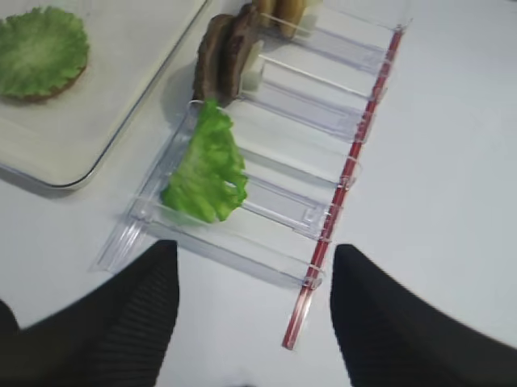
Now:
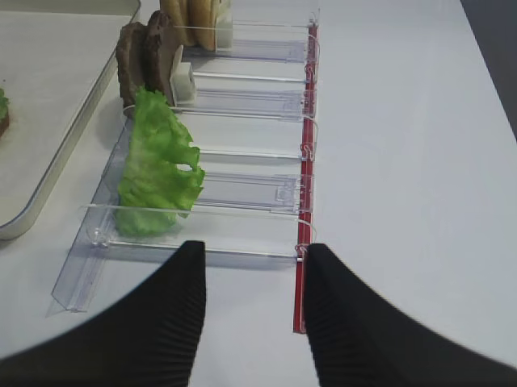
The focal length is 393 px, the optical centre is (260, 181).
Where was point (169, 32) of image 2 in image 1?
[253, 27]
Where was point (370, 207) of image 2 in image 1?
[383, 254]
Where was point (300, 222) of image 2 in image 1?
[317, 249]
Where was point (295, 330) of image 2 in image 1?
[283, 345]
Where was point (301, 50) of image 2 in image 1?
[377, 60]
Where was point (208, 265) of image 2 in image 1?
[228, 264]
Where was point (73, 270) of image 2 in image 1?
[118, 234]
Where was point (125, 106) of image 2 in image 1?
[194, 99]
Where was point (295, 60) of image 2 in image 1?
[367, 69]
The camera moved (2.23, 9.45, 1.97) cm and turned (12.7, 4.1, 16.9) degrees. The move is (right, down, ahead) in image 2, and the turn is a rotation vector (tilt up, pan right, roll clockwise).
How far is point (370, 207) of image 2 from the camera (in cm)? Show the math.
Match in image 1: (383, 254)
Lens distortion: small
With the camera's turn undone = (383, 254) rotated by (-12.7, -4.1, -16.9) degrees = (388, 308)
Disparity in y = 308 - 207 = 101 px
Pixels from centre = 308 - 181 = 127 px
Depth = (focal length × move down - pixels from centre × move ahead) / disparity = (393 × 9.45 - 127 × 1.97) / 101 = (3713.85 - 250.19) / 101 = 3463.66 / 101 = 34.3 cm
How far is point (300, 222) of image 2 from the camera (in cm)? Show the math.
Match in image 1: (317, 249)
Lens distortion: small
With the camera's turn undone = (317, 249) rotated by (-12.7, -4.1, -16.9) degrees = (323, 324)
Disparity in y = 324 - 222 = 102 px
Pixels from centre = 324 - 181 = 143 px
Depth = (focal length × move down - pixels from centre × move ahead) / disparity = (393 × 9.45 - 143 × 1.97) / 102 = (3713.85 - 281.71) / 102 = 3432.14 / 102 = 33.6 cm
